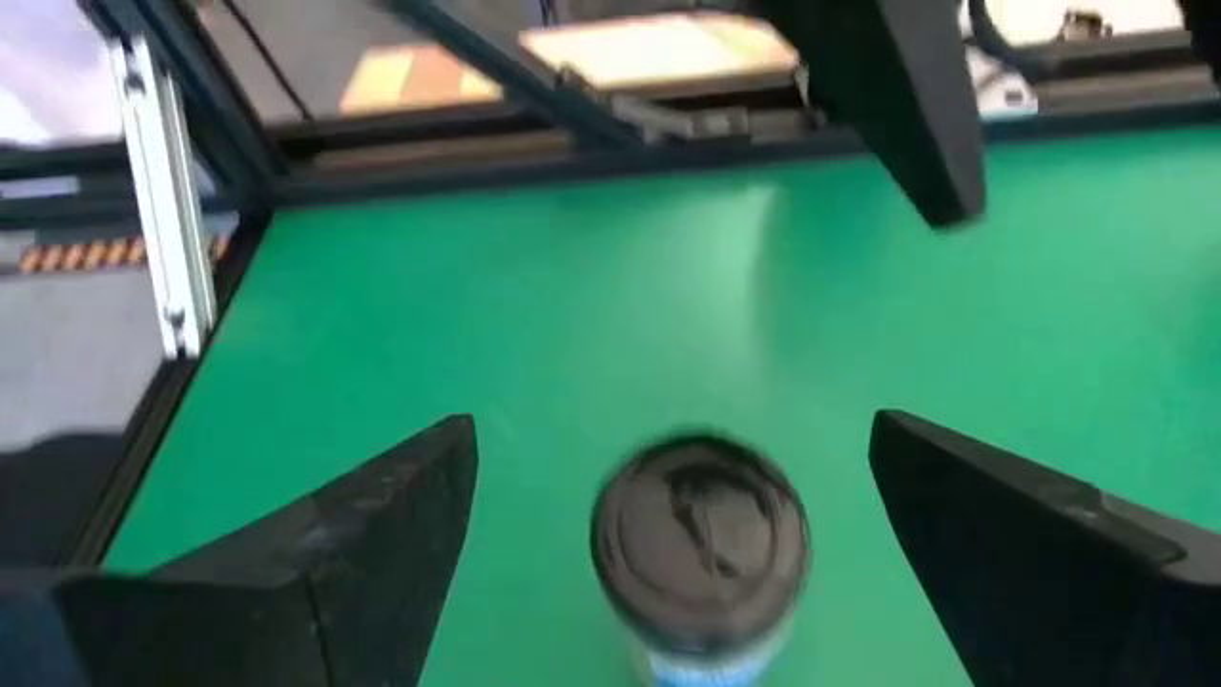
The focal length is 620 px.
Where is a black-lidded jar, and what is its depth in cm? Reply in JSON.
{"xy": [701, 533], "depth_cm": 11.7}
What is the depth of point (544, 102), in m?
0.33
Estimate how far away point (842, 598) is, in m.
0.20
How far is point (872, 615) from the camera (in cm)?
19.8
